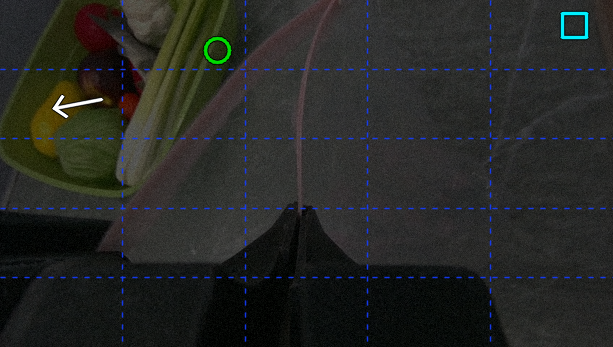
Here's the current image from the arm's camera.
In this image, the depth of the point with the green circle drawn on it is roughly 41.6 cm.
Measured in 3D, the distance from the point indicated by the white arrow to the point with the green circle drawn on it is 25.8 cm.
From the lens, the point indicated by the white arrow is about 44.8 cm away.
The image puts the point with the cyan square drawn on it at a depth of 40.3 cm.
